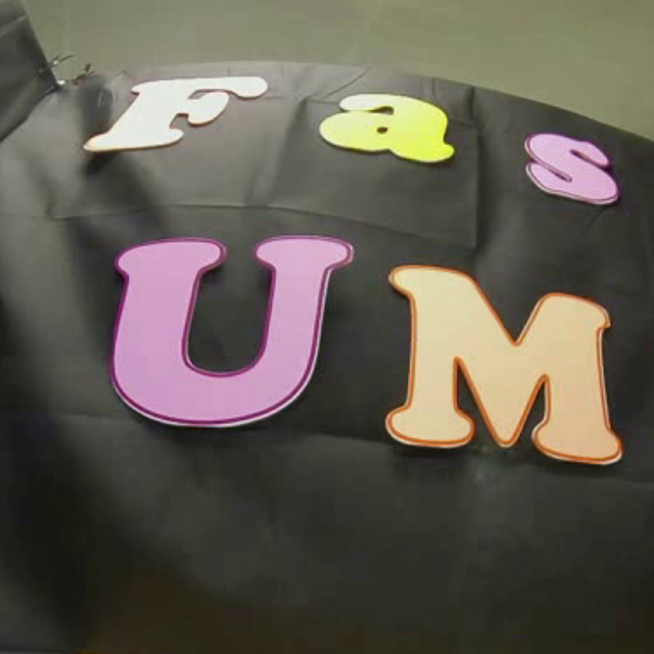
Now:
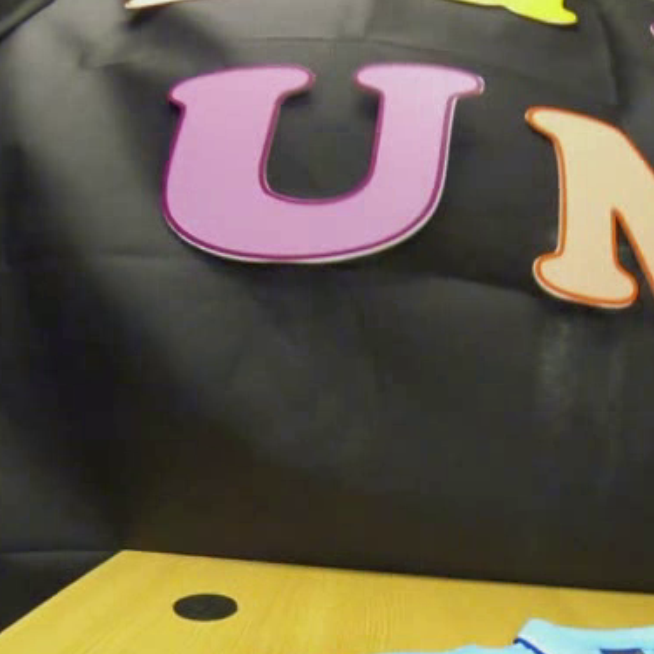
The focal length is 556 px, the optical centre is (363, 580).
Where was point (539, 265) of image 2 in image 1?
[391, 418]
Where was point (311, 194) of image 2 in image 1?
[220, 367]
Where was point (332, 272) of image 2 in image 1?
[235, 433]
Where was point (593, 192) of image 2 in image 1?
[439, 345]
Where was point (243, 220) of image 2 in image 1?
[170, 389]
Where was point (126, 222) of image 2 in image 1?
[83, 383]
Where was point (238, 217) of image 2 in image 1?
[166, 386]
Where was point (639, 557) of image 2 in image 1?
[497, 647]
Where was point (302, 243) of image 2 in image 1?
[213, 410]
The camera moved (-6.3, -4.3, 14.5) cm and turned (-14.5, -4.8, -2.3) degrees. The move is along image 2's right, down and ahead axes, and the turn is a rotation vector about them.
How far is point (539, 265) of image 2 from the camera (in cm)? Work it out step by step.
In image 1: (391, 418)
Lens distortion: too large to triangulate
Depth ≈ 42.9 cm
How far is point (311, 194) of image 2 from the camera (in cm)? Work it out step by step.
In image 1: (220, 367)
Lens distortion: too large to triangulate
Depth ≈ 40.3 cm
